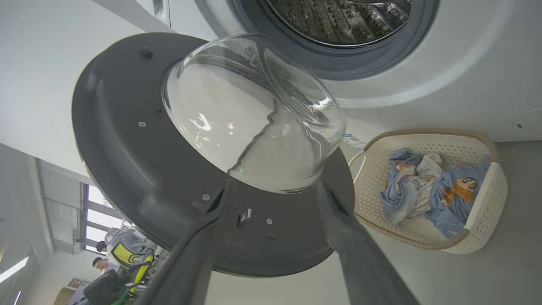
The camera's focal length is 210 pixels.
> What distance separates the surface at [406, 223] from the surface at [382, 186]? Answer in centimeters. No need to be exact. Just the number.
10
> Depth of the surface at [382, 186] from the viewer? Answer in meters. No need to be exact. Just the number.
0.53
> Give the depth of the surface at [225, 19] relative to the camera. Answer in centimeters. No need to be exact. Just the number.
39
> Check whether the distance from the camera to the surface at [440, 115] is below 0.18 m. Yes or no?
No.
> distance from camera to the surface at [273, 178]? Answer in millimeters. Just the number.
226
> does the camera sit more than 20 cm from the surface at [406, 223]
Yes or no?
Yes.
